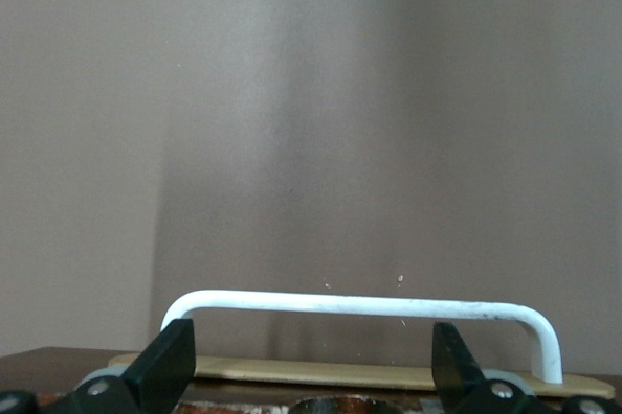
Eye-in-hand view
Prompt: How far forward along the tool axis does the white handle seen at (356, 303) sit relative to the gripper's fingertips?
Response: 3.7 centimetres

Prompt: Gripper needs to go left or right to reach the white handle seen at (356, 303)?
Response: right

